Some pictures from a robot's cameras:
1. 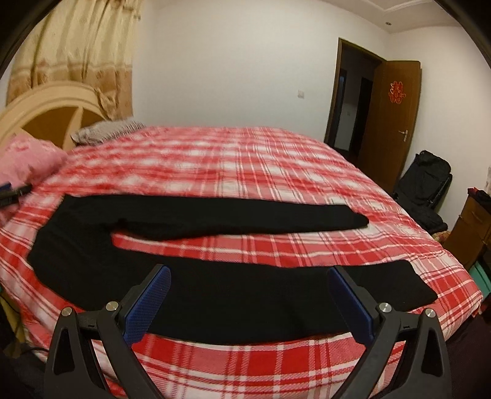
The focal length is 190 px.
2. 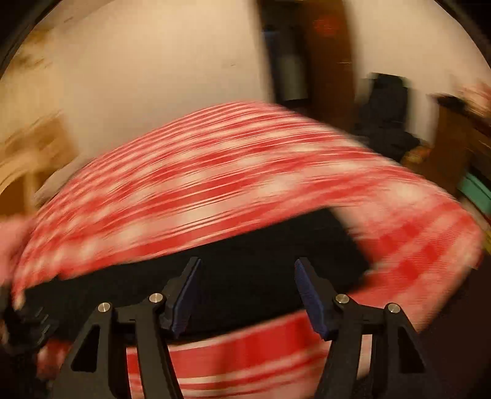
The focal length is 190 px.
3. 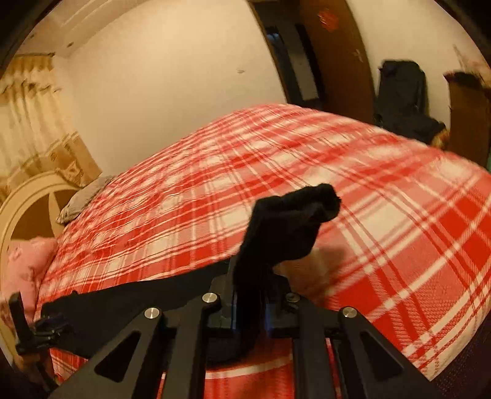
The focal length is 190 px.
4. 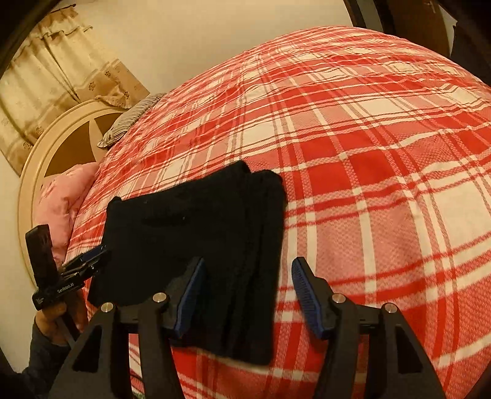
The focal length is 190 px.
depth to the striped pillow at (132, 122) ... 3 ft.
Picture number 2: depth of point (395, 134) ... 4 ft.
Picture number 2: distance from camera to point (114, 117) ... 5 ft.
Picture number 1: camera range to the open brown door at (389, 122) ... 6 ft.
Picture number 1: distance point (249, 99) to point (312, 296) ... 8 ft.
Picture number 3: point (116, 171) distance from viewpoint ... 7 ft.
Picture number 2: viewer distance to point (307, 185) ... 1 ft.
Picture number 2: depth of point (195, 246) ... 1 ft.
